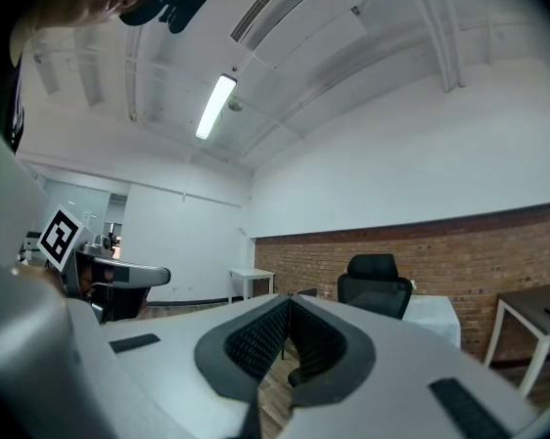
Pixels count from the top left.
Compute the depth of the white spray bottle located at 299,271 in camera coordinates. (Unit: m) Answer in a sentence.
I can't see the white spray bottle here.

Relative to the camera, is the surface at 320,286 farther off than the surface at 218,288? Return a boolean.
false

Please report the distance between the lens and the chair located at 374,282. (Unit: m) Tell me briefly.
Approximately 0.78 m.

